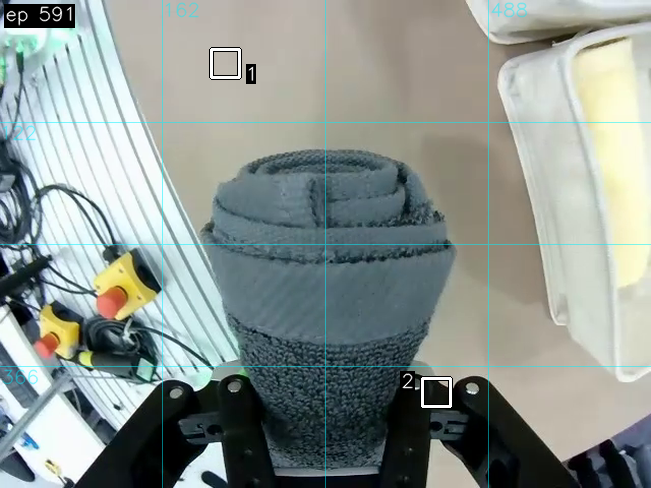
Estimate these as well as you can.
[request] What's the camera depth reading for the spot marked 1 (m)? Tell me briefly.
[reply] Approximately 0.291 m.
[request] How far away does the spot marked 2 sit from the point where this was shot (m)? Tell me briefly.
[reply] It's roughly 0.109 m from the lens.
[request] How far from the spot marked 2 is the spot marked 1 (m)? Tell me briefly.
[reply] Somewhere around 0.305 m.
